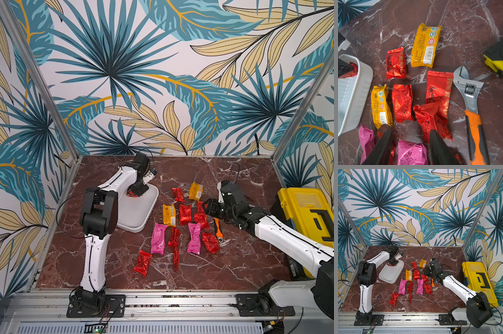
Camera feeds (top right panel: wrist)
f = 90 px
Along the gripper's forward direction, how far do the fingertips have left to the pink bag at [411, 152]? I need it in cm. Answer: 3.8 centimetres.
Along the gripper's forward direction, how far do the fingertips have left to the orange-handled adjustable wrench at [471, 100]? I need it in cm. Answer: 8.2 centimetres.
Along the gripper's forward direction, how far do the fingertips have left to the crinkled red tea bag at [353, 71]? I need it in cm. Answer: 27.2 centimetres.
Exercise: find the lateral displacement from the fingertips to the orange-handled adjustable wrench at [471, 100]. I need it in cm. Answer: 11.8 centimetres to the right.
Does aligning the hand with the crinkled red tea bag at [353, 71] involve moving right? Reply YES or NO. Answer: NO.
